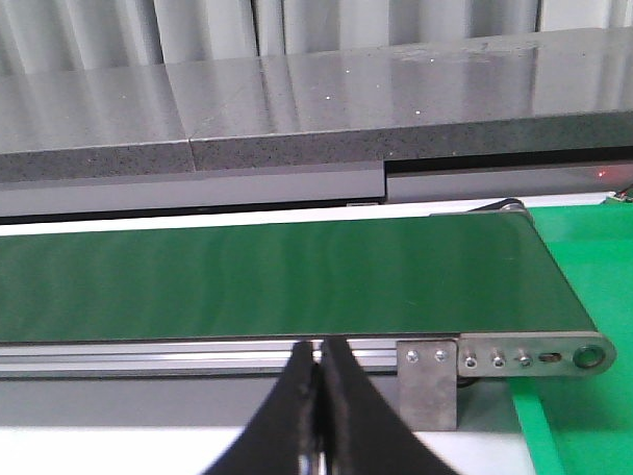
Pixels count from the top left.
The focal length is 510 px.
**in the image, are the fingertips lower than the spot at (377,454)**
No.

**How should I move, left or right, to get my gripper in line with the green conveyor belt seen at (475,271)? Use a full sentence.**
Compared with the jaws, the green conveyor belt seen at (475,271) is off to the right.

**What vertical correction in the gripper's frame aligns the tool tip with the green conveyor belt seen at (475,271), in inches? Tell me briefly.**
Move the gripper 2.7 in down.

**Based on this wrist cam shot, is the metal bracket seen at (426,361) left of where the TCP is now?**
No.

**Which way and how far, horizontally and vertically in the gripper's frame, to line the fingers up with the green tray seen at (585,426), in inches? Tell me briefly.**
It's 6.2 in right and 5.6 in down.

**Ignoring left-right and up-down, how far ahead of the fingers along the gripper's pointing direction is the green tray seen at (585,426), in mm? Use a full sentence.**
The green tray seen at (585,426) lies ahead of the gripper tips, along the gripper axis, by 151 mm.

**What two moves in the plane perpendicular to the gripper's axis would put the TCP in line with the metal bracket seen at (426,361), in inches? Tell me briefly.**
The gripper should go 2.3 in right and 3.9 in down.

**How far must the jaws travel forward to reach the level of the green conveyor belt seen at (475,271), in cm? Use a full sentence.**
For the fingertips to be even with the green conveyor belt seen at (475,271), the arm must advance 21.5 cm.

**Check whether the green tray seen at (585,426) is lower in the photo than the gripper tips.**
Yes.

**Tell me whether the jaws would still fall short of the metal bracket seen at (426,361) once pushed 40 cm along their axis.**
No.

